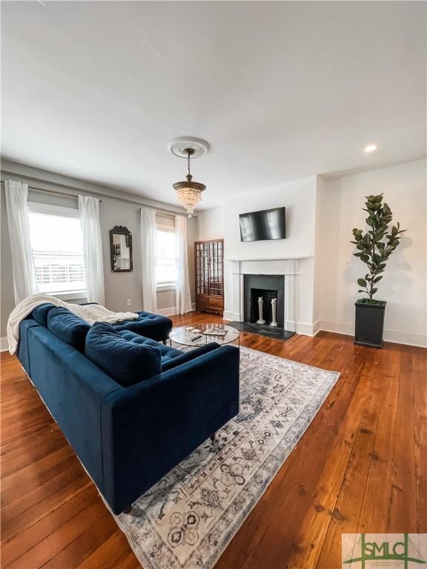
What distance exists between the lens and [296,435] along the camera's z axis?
1.65m

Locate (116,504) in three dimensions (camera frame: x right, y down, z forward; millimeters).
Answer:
(-432, 981, 1008)

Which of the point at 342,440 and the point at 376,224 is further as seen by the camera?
the point at 376,224

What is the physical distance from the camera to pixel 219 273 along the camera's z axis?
532 centimetres

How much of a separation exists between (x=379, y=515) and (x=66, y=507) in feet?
5.27

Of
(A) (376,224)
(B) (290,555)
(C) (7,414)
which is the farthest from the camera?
(A) (376,224)

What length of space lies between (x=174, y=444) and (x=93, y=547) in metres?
0.50

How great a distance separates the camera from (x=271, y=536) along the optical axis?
1049mm

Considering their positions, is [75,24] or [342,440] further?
[342,440]

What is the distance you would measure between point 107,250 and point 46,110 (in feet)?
8.01

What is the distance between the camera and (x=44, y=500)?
1223 millimetres

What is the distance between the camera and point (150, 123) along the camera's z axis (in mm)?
2193

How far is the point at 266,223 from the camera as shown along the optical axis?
4102mm

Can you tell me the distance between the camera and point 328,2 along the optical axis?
47.0 inches

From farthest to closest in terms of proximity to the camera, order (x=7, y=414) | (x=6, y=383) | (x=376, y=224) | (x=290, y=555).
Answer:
(x=376, y=224) > (x=6, y=383) > (x=7, y=414) > (x=290, y=555)

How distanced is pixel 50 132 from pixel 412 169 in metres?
4.54

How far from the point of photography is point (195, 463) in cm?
143

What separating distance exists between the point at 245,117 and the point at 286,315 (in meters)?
3.03

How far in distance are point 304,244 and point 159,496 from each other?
12.0 feet

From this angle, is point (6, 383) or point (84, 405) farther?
point (6, 383)

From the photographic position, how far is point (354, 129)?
2.33 m

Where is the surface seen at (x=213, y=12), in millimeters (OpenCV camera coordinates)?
(2, -1490, 1234)

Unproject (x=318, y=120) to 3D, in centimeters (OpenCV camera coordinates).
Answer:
(102, -159, 219)
